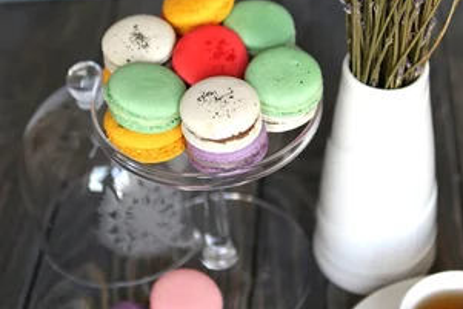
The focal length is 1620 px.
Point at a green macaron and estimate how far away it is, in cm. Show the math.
Location: (286, 86)
Endpoints: (279, 46), (294, 126)
Span in pixels = sqrt((294 - 279)^2 + (126 - 46)^2) = 81 px
Actual span: about 4.6 cm
Distance = focal length * actual span / span in pixels = 1620 * 4.6 / 81 = 92.0 cm
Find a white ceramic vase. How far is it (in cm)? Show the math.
Location: (379, 186)
Endpoints: (363, 294), (388, 91)
Span in pixels = sqrt((388 - 363)^2 + (294 - 91)^2) = 205 px
Actual span: about 12.2 cm
Distance = focal length * actual span / span in pixels = 1620 * 12.2 / 205 = 96.4 cm
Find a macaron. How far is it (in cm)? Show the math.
Location: (220, 117)
Endpoints: (182, 122), (260, 114)
Span in pixels = sqrt((260 - 182)^2 + (122 - 114)^2) = 78 px
Actual span: about 4.3 cm
Distance = focal length * actual span / span in pixels = 1620 * 4.3 / 78 = 89.3 cm
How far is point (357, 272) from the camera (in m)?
1.00
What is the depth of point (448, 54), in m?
1.19
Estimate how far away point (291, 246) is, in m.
1.05
